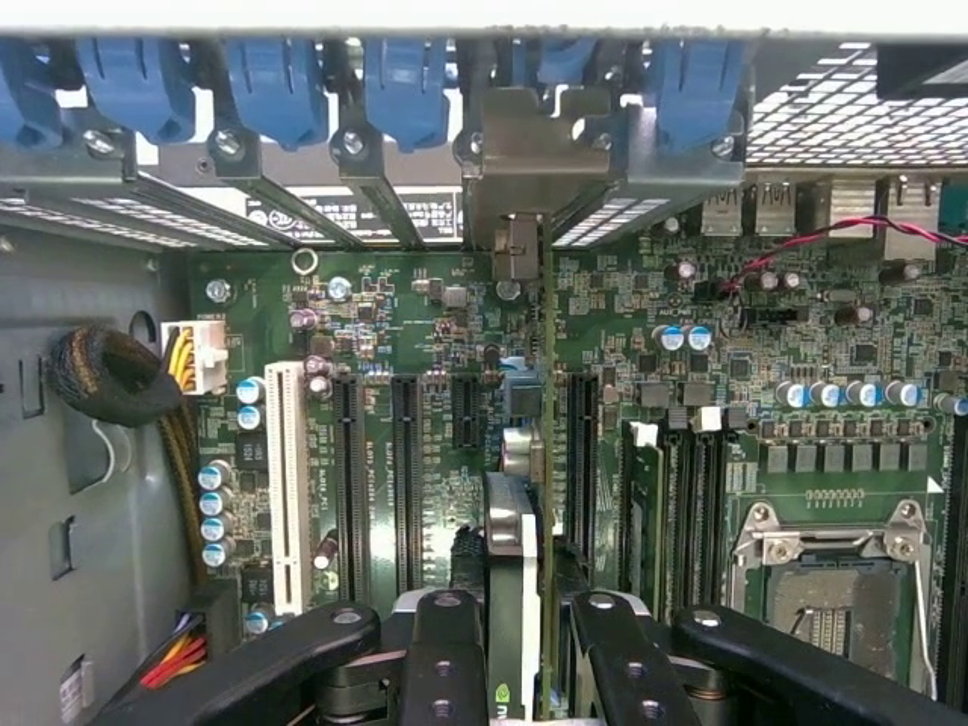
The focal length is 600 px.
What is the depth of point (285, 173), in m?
0.103
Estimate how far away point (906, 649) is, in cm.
22.4
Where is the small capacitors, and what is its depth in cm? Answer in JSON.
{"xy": [670, 338], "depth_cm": 20.7}
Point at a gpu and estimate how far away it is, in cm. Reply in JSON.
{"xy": [516, 530], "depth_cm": 13.3}
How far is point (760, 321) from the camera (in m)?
0.209
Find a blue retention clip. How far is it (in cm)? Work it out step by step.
Position in the image: (401, 76)
Edges: (365, 95), (443, 95)
Size in pixels = 443 - 365 = 78 px
Physical size: about 1.1 cm
Depth = focal length * physical size / size in pixels = 600 * 1.1 / 78 = 8.5 cm
